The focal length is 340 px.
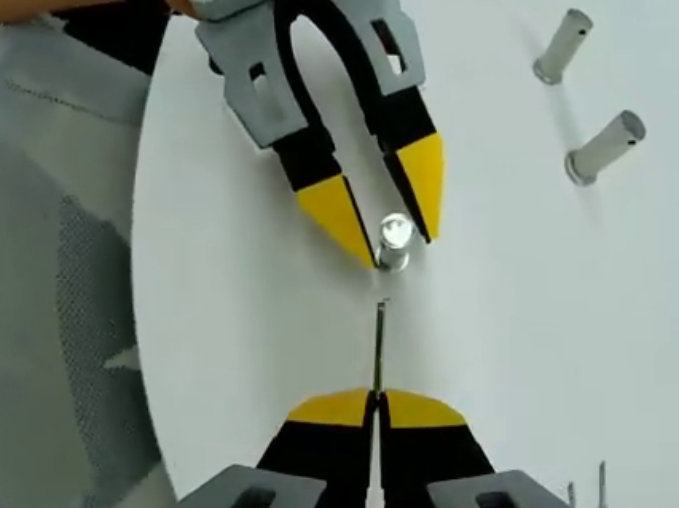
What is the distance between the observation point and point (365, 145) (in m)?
0.20

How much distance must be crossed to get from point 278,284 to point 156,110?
18.1 cm

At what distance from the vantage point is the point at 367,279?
18.5cm

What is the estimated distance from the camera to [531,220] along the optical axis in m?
0.18

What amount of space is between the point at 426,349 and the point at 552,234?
103 millimetres

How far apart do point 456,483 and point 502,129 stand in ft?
0.67

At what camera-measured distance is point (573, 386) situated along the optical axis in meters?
0.16

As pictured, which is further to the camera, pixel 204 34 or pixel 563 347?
pixel 563 347

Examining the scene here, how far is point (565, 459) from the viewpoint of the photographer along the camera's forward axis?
5.80 inches

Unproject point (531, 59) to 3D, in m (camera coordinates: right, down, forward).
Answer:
(0.145, -0.150, 0.198)

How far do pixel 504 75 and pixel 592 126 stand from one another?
76 millimetres

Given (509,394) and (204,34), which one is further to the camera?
(509,394)

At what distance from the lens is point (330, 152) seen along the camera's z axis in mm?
135

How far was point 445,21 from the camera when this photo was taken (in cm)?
21.3

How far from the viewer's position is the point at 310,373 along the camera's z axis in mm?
179

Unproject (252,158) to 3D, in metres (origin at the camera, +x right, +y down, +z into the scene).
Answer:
(-0.057, -0.061, 0.208)

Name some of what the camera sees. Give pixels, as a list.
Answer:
- cotter pin (380,341)

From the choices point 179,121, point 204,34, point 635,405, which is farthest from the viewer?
point 179,121
